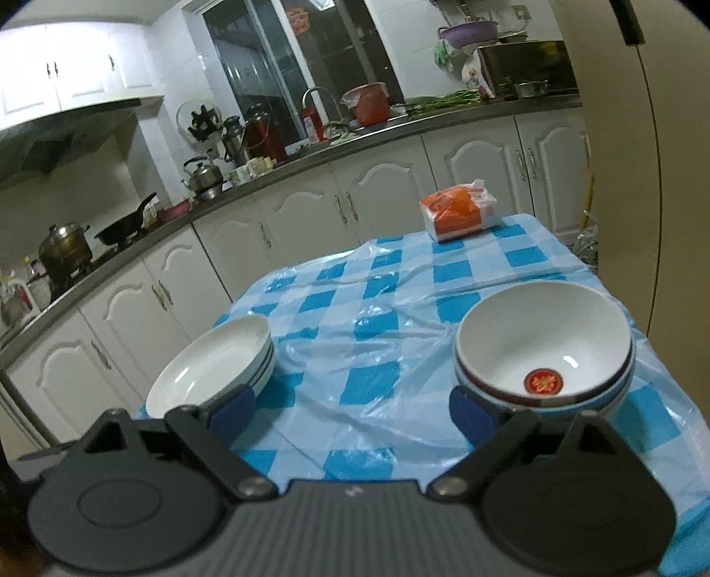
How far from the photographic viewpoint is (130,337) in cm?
103.0

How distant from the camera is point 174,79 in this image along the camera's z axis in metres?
1.37

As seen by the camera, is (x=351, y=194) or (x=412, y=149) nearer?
(x=412, y=149)

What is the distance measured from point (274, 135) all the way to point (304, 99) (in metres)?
0.27

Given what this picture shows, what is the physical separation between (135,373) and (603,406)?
4.305ft

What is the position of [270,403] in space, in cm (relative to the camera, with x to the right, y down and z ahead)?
(-8.2, 8.7, 30.7)

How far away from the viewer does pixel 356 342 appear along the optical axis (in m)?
0.34

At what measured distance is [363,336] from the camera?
34.8 cm

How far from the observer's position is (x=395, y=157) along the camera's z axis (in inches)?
44.64

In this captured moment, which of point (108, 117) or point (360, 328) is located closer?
point (360, 328)

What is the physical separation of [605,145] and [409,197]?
0.75m

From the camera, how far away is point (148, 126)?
1.40 m

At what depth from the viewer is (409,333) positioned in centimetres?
32.2

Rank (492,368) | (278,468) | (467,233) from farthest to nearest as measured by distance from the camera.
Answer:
(467,233) > (278,468) > (492,368)

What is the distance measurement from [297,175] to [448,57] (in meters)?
0.94

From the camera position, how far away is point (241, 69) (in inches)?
58.55

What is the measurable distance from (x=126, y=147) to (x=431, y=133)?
5.497ft

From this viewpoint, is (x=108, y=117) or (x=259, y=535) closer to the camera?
(x=259, y=535)

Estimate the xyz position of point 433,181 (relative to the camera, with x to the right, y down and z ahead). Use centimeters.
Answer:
(29.1, -49.5, 115.6)

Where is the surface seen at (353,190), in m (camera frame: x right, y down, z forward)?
(-0.011, -0.475, 1.225)

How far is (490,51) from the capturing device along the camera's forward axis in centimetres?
91.8

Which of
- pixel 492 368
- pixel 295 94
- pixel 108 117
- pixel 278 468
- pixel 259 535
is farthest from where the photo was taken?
pixel 295 94

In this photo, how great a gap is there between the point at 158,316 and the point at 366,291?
1094mm
